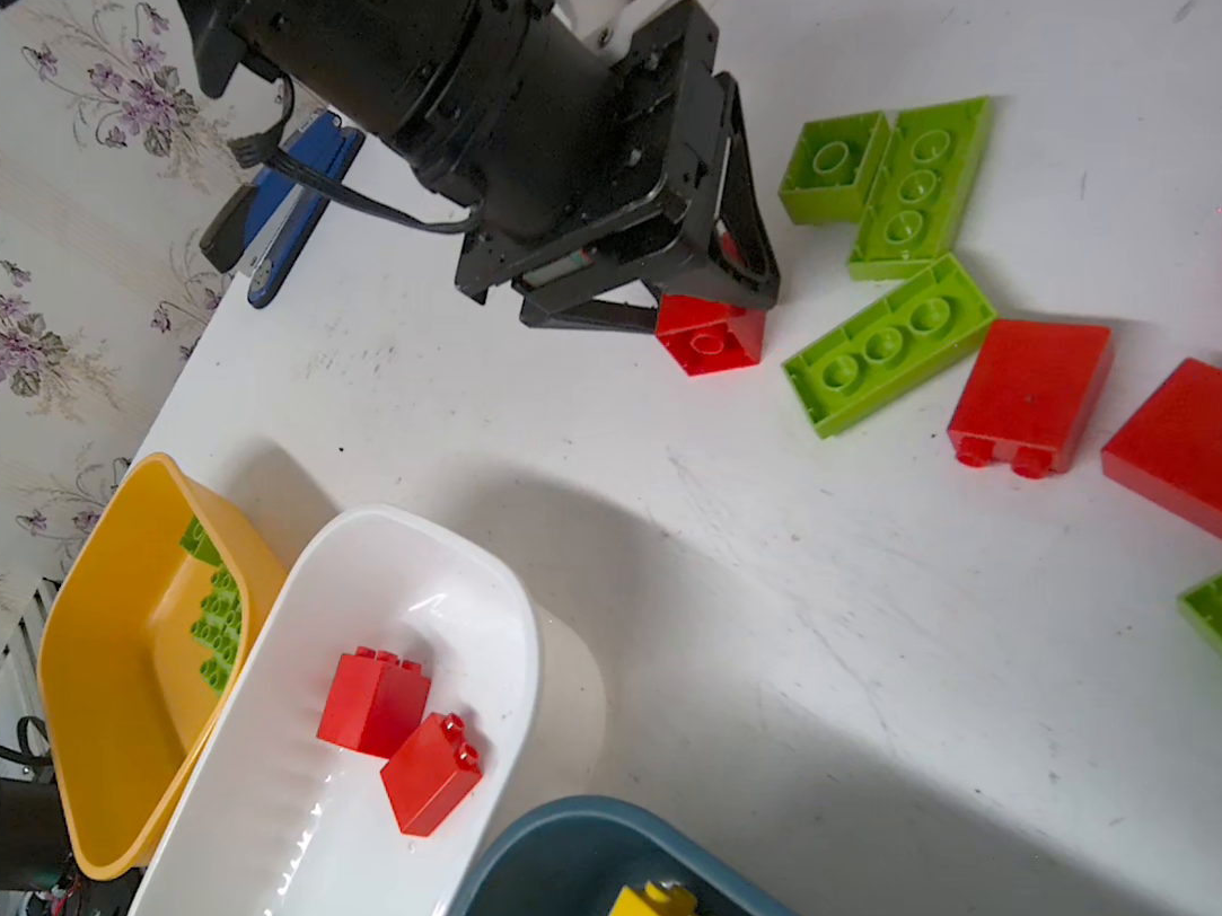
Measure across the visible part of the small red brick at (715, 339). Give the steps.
Real span ≈ 4.2 cm
Edge pixels: (656, 331), (761, 346)
Apparent span = √((761 − 656)² + (346 − 331)²) = 106 px
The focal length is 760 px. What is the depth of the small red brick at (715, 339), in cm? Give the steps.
Depth = focal length × real span / apparent span = 760 × 4.2 / 106 = 30.1 cm
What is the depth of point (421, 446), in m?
0.431
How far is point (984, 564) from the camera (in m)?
0.234
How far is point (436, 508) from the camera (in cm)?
40.6
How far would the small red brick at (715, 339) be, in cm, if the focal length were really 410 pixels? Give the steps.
Depth = focal length × real span / apparent span = 410 × 4.2 / 106 = 16.2 cm
